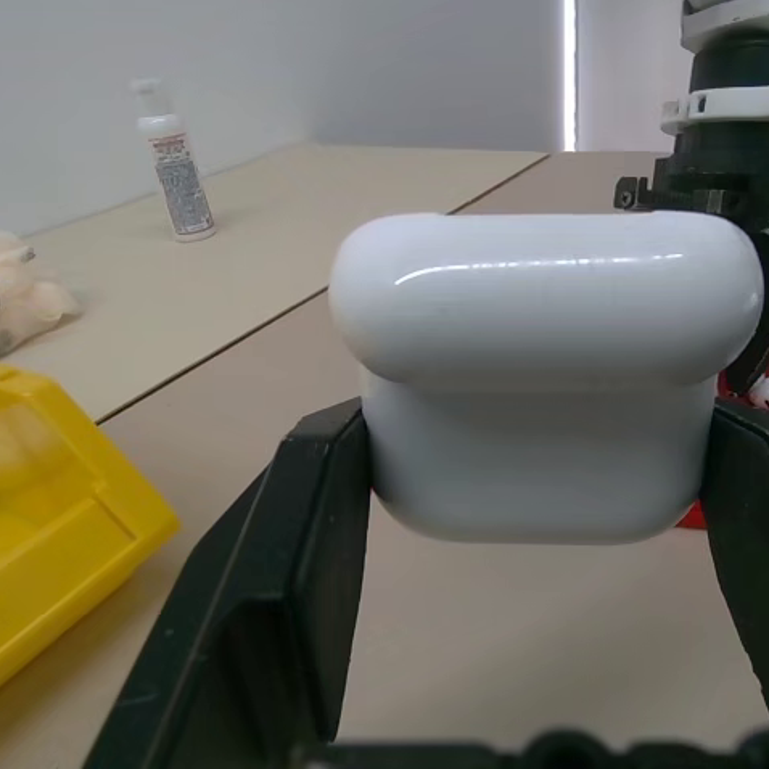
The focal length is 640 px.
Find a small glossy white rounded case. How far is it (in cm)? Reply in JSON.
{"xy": [542, 354], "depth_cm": 7.5}
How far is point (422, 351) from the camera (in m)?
0.076
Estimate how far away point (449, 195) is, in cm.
61.5
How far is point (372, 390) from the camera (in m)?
0.088
